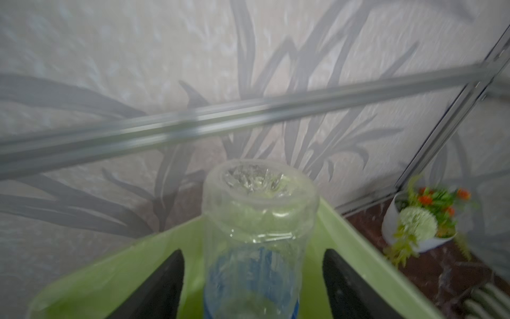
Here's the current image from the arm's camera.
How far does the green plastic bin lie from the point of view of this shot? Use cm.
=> 17.1 centimetres
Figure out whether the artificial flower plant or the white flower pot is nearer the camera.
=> the artificial flower plant
